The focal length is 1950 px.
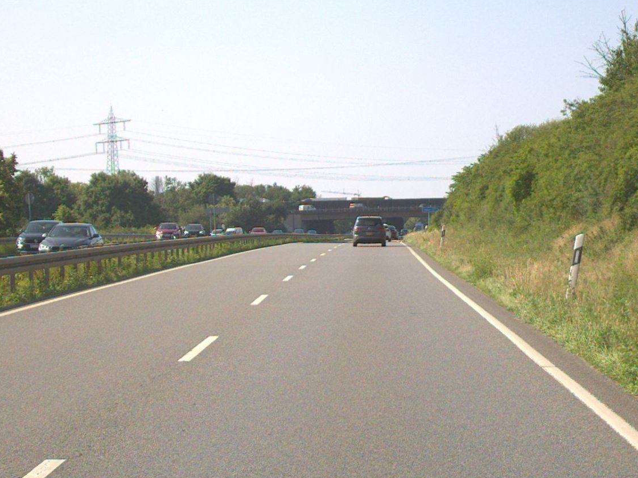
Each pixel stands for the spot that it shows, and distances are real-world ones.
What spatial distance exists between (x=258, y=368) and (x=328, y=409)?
3.96m

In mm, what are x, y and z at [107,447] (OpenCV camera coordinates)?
(-1358, 1332, 12593)

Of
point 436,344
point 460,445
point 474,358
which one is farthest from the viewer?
point 436,344

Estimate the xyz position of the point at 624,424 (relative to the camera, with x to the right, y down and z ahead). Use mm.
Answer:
(2157, 1305, 13722)

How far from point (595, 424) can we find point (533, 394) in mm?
2154

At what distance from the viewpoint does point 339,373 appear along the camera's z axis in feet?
59.2

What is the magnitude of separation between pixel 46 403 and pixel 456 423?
3.45 m

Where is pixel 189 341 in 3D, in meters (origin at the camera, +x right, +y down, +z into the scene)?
(-1.49, 1.18, 22.54)

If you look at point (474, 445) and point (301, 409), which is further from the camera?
point (301, 409)

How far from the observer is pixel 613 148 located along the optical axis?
57.1m

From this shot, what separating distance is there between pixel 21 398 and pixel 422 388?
3.39m

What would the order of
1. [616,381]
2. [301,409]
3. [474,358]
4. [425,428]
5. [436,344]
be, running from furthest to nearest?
[436,344] > [474,358] > [616,381] > [301,409] > [425,428]

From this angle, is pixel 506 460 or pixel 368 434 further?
pixel 368 434

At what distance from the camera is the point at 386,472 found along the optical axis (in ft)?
36.8

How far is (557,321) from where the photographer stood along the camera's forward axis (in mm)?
24257

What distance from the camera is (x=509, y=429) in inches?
534

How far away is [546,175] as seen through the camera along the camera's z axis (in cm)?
7657

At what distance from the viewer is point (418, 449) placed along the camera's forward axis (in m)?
12.3

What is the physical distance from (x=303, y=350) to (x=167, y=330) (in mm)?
4128

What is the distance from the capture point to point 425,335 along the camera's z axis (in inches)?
938

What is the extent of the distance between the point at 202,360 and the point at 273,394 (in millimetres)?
3757

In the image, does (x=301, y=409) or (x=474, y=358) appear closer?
(x=301, y=409)

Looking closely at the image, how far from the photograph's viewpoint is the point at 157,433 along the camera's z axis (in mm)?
13224
